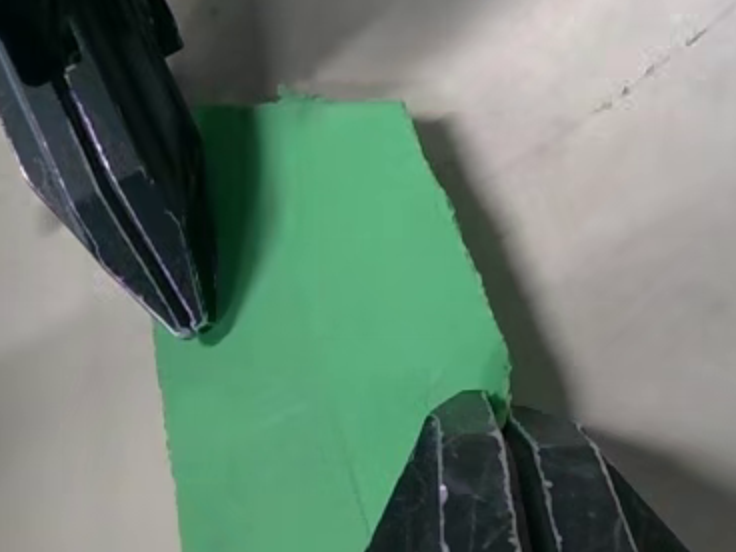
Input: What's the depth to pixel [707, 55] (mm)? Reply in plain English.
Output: The depth of pixel [707, 55] is 112 mm.
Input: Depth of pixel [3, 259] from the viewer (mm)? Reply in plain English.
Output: The range from the camera to pixel [3, 259] is 209 mm.
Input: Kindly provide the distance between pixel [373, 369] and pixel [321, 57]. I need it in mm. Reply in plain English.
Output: The direct distance between pixel [373, 369] and pixel [321, 57] works out to 75 mm.
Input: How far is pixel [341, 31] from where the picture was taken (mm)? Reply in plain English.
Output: Pixel [341, 31] is at a depth of 165 mm.
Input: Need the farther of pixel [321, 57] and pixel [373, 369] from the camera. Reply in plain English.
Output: Out of pixel [321, 57] and pixel [373, 369], the one further from the camera is pixel [321, 57].
